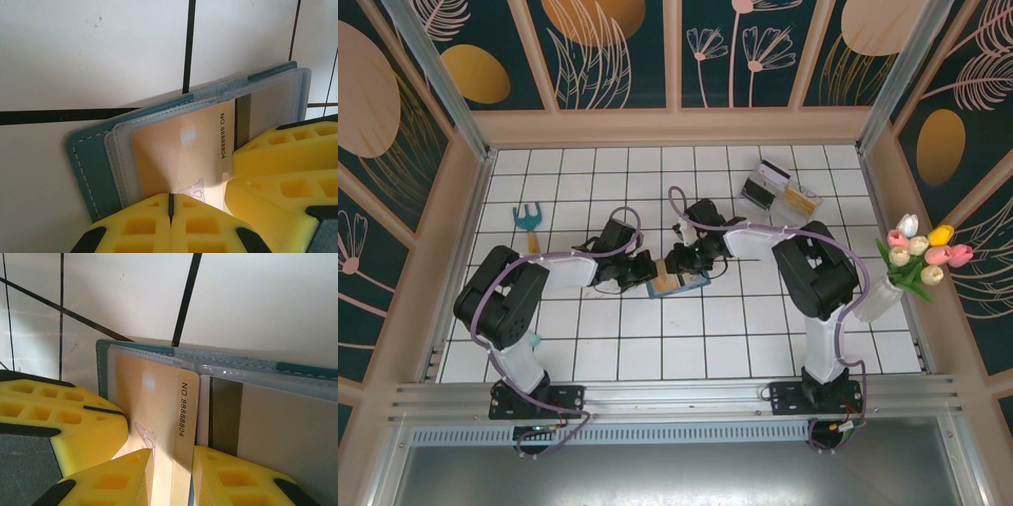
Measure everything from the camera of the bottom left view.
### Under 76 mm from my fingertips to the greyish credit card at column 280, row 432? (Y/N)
Y

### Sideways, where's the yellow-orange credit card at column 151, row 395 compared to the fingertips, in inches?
left: 0.4 in

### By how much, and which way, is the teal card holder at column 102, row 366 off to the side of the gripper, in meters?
left: 0.043 m

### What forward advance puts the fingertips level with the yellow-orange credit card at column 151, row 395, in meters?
roughly 0.022 m

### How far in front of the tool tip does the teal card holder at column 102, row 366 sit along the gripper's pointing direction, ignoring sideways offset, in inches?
roughly 2.0 in

